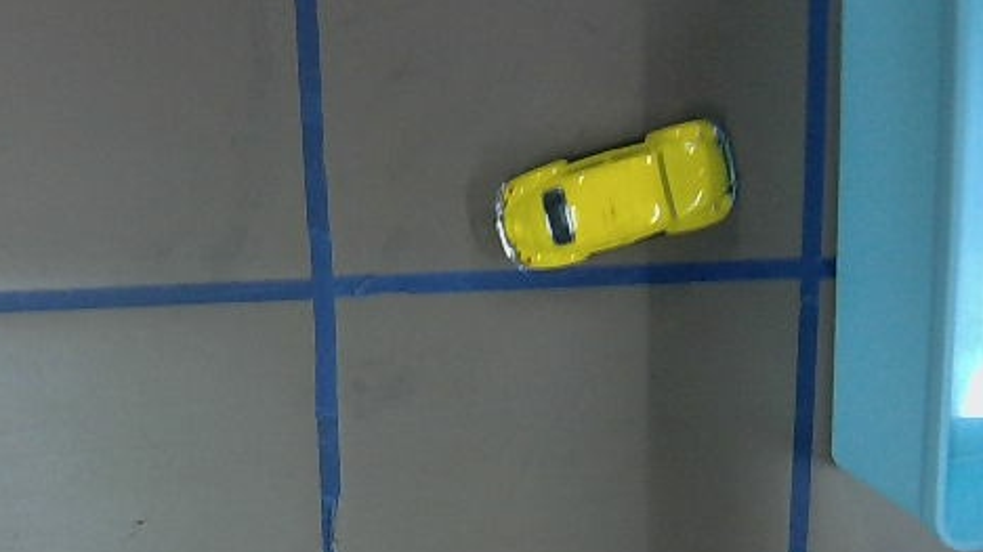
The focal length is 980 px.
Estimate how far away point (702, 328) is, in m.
0.48
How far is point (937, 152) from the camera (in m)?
0.38
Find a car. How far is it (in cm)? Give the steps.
Pixel: (572, 210)
Endpoints: (496, 229), (733, 164)
Size in pixels = √((733 - 496)² + (229 - 164)²) = 246 px
Physical size ≈ 11.2 cm
Depth = focal length × physical size / size in pixels = 980 × 11.2 / 246 = 44.6 cm
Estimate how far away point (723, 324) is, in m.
0.48
